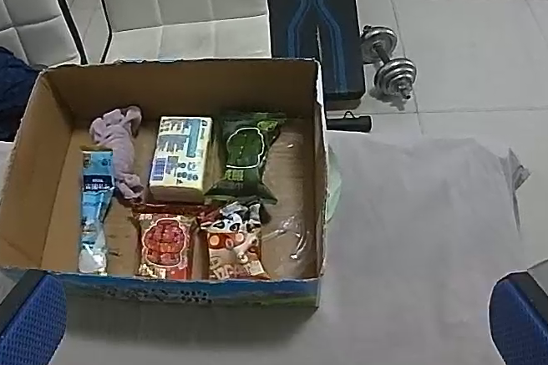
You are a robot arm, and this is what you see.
Find a blue tube packet. Give the pixel, then the depth in mm.
[94, 213], 546 mm
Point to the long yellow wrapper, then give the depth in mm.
I can't answer that: there isn't a long yellow wrapper in the photo.
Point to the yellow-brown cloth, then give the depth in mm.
I can't see the yellow-brown cloth here.
So how far away from us is the yellow-white pack in this picture?
Roughly 564 mm
Do you have the open cardboard box in sight?
Yes
Give the pixel coordinates of the pale purple cloth.
[119, 138]
